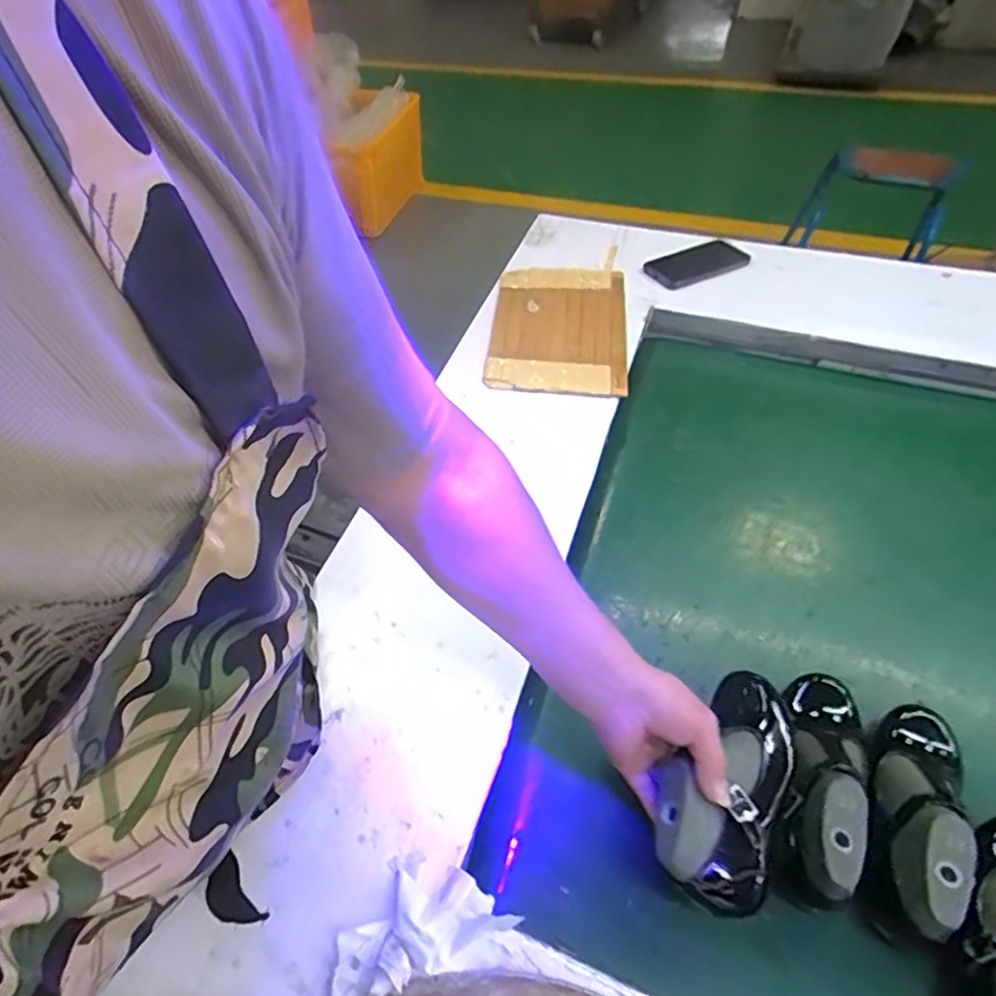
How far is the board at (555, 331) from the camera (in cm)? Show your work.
Edges: (612, 245), (612, 397)
Actual size parallel to the image plane ≈ 23.5 cm
Apparent size = 397 - 245 = 152 px
Focal length ≈ 610 px
Depth = focal length · actual size / apparent size = 610 · 23.5 / 152 = 94.3 cm
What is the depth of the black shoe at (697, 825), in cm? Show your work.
Edges: (747, 671), (697, 901)
Actual size parallel to the image plane ≈ 19.6 cm
Apparent size = √((747 - 697)² + (901 - 671)²) = 235 px
Depth = focal length · actual size / apparent size = 610 · 19.6 / 235 = 50.9 cm
